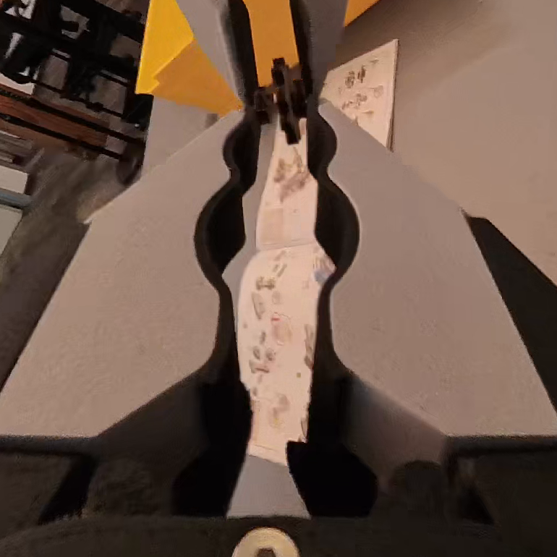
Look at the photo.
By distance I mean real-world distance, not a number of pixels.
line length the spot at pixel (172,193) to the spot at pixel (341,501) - 0.31 metres
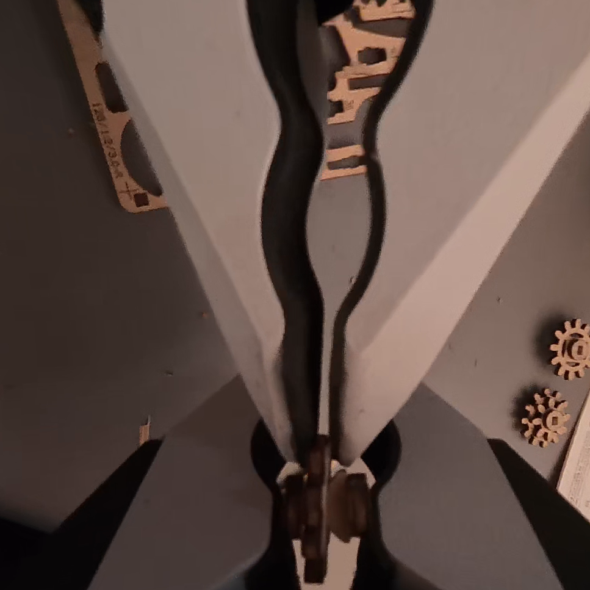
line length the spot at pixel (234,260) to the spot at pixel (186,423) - 0.05 metres
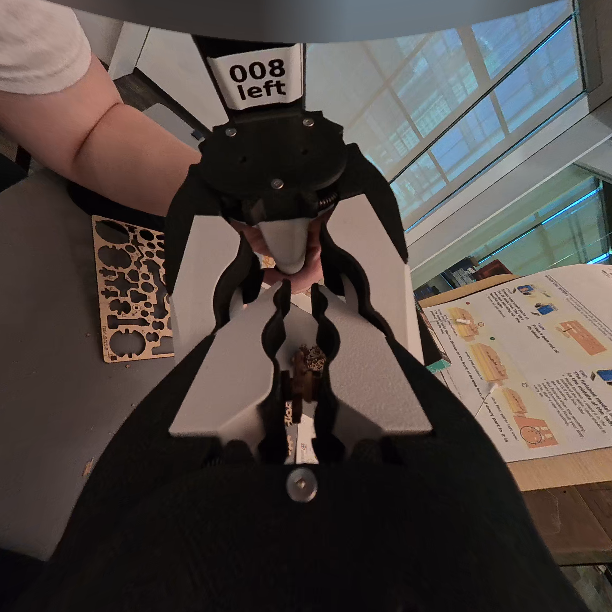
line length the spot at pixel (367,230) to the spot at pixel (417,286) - 3.84 metres
